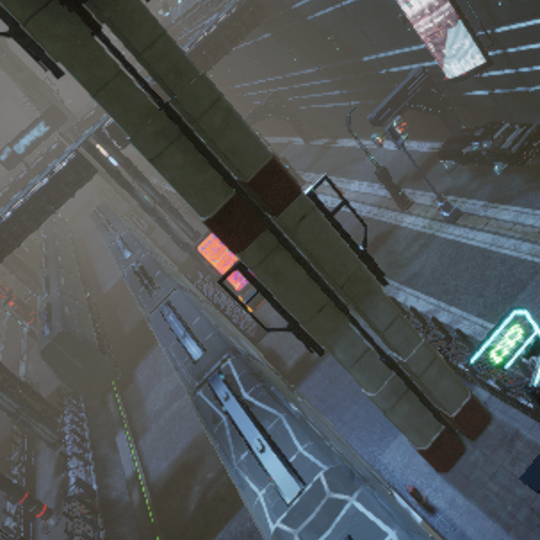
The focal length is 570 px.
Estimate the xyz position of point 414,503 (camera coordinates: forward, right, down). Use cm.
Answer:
(1697, 399, 640)

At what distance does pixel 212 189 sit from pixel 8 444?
1391 inches

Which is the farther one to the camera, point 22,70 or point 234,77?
point 22,70

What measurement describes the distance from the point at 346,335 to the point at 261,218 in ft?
12.3

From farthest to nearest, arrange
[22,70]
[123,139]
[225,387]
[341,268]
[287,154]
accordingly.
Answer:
[22,70], [287,154], [123,139], [225,387], [341,268]

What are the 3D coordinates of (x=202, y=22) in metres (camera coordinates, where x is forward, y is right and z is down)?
(43.30, -5.44, -19.84)

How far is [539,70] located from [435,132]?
9523mm

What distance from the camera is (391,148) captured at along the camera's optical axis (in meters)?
33.8

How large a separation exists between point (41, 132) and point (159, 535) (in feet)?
139

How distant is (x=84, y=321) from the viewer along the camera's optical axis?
4004 centimetres

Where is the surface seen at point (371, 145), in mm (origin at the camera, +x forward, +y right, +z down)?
(36005, 6448, -8113)

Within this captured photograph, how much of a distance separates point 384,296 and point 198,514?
14.4 meters

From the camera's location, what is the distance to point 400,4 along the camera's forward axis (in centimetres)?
2383

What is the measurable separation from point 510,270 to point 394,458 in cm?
778

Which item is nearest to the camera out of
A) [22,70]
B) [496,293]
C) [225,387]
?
[225,387]

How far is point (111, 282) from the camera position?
2215 inches

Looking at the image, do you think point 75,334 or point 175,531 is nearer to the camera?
point 175,531

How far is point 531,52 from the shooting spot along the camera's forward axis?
802 inches

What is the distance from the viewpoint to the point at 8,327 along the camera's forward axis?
2631 inches

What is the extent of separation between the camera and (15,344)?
58.7 metres

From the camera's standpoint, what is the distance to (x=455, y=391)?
16349 mm

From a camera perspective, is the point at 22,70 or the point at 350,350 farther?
the point at 22,70

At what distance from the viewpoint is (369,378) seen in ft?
49.9
